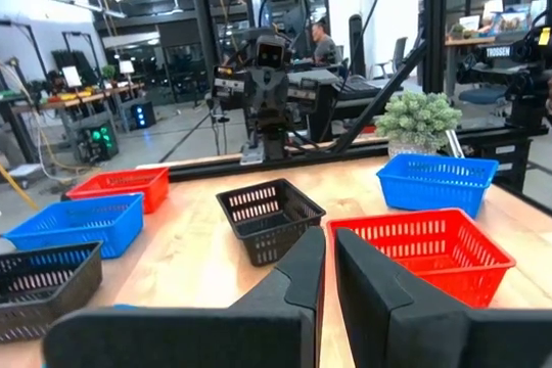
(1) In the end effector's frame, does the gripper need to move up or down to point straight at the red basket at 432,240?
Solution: Down.
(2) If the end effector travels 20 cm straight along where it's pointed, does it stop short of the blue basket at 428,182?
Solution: yes
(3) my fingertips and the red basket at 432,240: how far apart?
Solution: Approximately 0.312 m.
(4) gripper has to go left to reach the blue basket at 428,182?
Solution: no
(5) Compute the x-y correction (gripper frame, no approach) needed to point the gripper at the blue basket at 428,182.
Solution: 0.171 m to the right / 0.094 m down.
